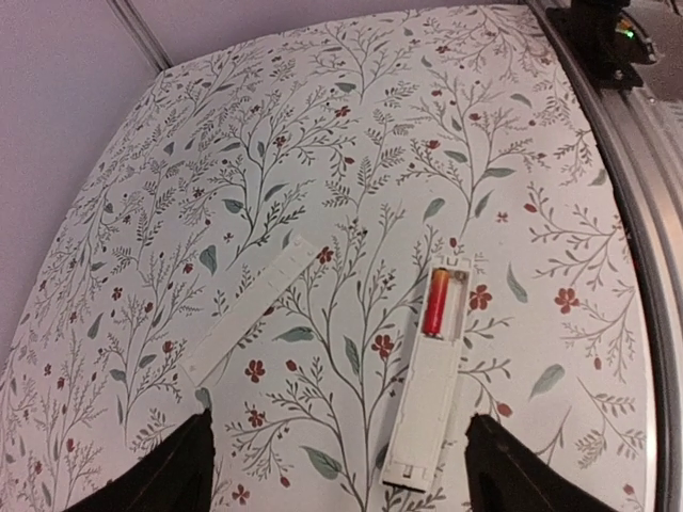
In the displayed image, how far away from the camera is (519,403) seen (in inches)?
7.58

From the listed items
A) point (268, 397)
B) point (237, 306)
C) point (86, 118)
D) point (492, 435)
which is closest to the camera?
point (492, 435)

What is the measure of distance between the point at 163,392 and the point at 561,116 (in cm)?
44.2

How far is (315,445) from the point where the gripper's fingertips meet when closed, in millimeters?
144

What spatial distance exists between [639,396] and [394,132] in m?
0.30

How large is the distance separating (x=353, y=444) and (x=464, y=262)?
0.453 ft

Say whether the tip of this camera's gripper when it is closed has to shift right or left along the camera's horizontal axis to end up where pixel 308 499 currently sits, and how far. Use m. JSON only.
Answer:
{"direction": "left", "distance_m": 0.020}

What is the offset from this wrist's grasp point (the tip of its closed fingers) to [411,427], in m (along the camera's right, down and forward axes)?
(0.040, 0.046, 0.091)

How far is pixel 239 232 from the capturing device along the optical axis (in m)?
0.33

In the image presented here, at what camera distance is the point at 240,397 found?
0.809 ft

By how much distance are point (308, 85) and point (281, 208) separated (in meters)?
0.20

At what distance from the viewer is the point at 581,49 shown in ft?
1.07

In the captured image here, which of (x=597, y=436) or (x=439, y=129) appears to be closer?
(x=597, y=436)

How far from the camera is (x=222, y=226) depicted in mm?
339

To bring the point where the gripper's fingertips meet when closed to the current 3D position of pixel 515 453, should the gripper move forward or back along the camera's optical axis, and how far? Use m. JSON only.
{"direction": "back", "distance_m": 0.026}

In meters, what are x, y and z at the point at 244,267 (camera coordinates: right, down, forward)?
(-0.081, 0.013, 0.306)

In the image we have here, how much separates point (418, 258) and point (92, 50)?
68.5 centimetres

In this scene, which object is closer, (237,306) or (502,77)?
(237,306)

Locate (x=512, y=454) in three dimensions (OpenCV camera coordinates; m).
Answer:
(0.040, 0.046, 0.068)

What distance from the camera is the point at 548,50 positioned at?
0.35 m

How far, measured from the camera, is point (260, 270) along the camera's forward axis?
0.30 m

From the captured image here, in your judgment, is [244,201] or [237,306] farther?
[244,201]

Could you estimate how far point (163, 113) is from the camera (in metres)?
0.52

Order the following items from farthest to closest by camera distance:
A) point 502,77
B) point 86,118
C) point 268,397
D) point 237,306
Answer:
point 86,118 → point 502,77 → point 237,306 → point 268,397

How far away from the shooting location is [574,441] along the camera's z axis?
0.553ft

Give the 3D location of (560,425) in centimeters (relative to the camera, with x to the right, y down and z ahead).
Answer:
(13.5, 10.6, 17.7)

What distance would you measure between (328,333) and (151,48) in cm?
73.7
